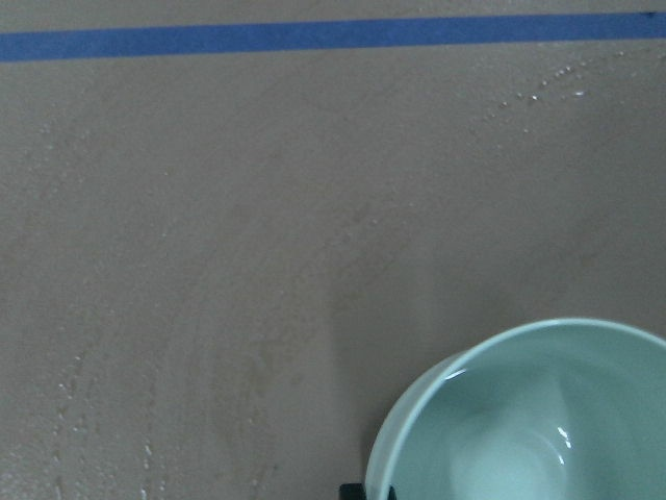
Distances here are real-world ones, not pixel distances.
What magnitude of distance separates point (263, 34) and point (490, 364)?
5.42 inches

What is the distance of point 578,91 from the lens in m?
0.178

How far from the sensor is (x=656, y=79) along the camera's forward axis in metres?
0.181

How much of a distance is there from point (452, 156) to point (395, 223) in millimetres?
32

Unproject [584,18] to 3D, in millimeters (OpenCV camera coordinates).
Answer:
(94, -88, 180)

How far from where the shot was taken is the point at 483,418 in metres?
0.163

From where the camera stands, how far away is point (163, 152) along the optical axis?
16.4 centimetres

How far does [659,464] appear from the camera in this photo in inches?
5.95

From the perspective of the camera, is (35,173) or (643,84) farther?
(643,84)

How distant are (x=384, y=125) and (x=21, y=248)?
12.9 centimetres

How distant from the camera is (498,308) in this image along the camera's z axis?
172mm

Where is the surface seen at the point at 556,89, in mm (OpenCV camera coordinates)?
(82, -60, 178)

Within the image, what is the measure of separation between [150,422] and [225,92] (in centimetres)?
11.4

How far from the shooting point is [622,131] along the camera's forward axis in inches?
7.05

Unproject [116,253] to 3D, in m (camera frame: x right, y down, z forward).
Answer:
(-0.072, 0.001, 0.161)

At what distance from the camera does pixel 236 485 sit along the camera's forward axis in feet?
0.527

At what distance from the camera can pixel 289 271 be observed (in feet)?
0.544

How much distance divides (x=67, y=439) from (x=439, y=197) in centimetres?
14.9

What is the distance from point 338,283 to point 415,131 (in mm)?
61
